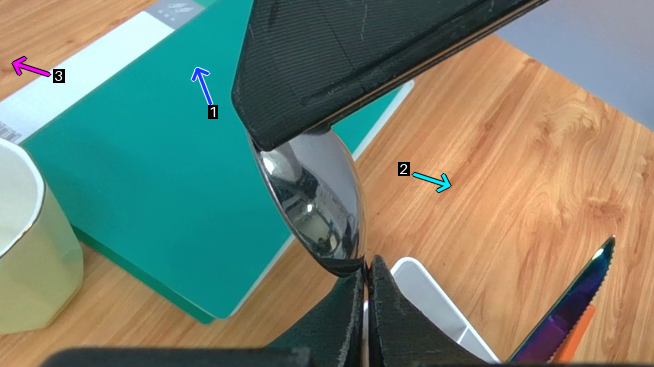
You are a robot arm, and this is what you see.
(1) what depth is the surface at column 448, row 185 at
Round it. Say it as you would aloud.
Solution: forty-three centimetres
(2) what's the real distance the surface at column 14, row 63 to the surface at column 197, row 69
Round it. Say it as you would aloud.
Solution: fifteen centimetres
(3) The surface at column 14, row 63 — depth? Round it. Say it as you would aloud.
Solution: forty-two centimetres
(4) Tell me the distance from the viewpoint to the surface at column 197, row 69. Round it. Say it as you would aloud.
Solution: forty-two centimetres
